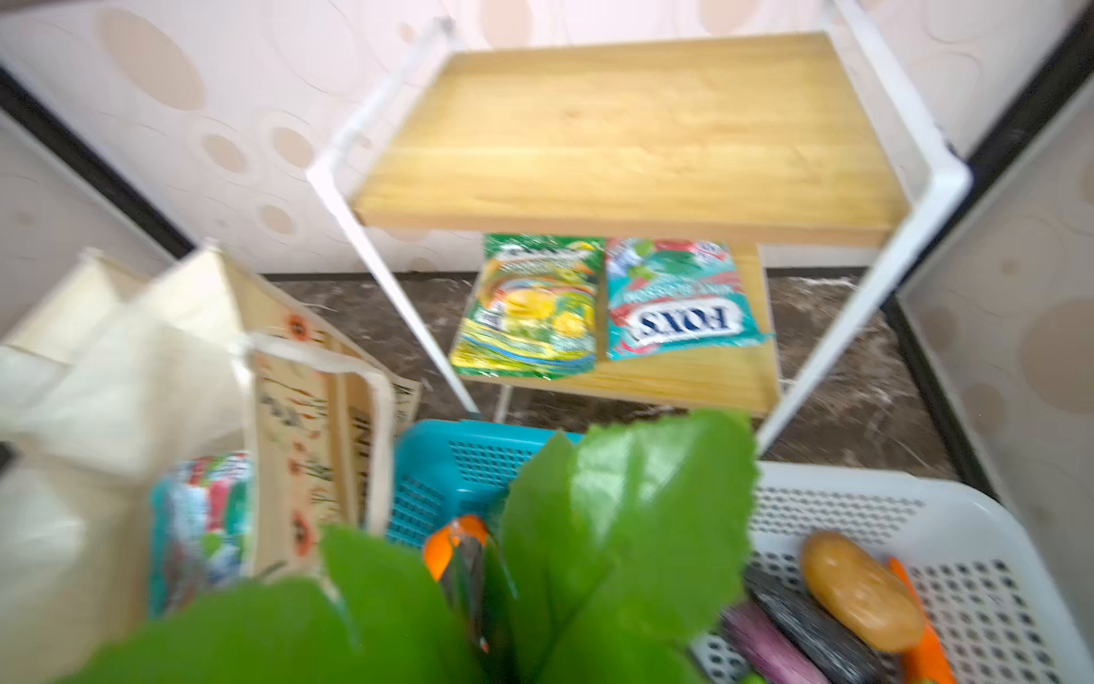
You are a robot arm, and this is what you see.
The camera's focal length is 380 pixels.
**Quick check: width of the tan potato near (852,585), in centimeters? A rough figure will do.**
Edge to edge, the tan potato near (852,585) spans 6 cm.

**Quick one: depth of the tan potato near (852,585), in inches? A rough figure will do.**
The distance between the lens and the tan potato near (852,585) is 13 in.

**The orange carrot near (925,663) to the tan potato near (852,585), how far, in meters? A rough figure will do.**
A straight line from the orange carrot near (925,663) to the tan potato near (852,585) would be 0.07 m long.

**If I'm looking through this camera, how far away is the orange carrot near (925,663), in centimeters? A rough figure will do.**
Looking through the camera, the orange carrot near (925,663) is about 31 cm away.

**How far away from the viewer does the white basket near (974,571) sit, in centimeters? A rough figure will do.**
From where the picture was taken, the white basket near (974,571) is about 31 cm away.

